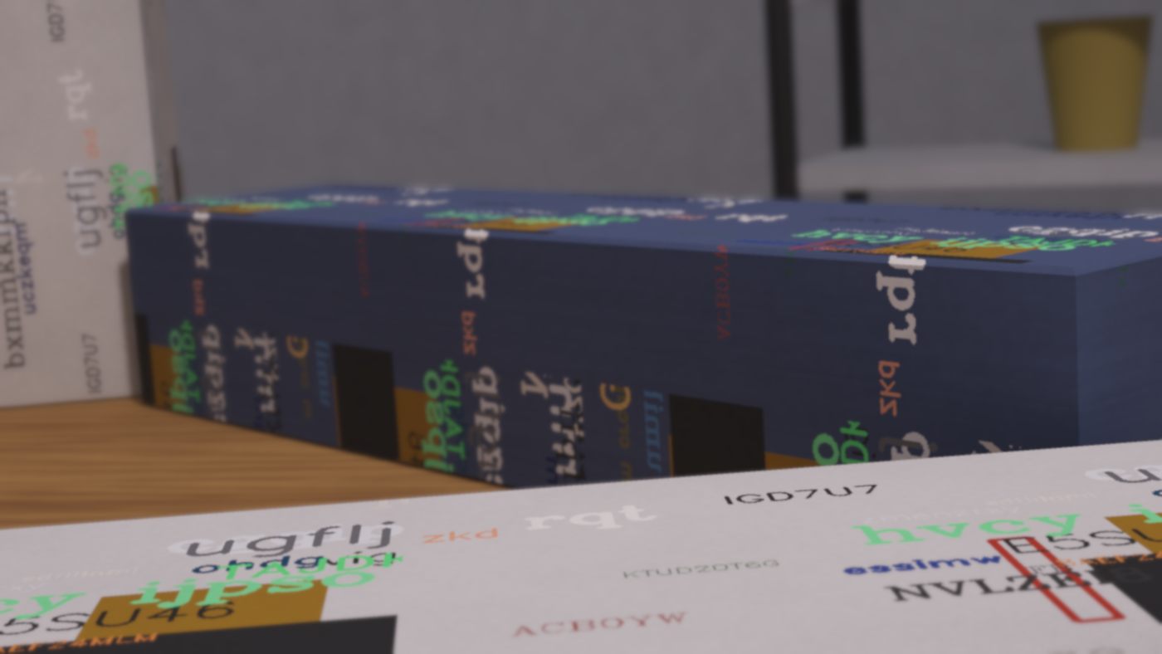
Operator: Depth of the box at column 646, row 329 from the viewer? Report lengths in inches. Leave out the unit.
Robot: 9.7
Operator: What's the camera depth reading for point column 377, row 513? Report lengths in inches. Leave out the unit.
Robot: 7.1
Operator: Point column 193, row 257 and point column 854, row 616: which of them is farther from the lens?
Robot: point column 193, row 257
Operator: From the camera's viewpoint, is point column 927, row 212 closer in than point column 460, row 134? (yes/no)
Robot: yes
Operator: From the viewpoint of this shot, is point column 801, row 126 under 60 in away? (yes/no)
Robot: no
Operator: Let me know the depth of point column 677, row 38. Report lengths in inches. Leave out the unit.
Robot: 145.7
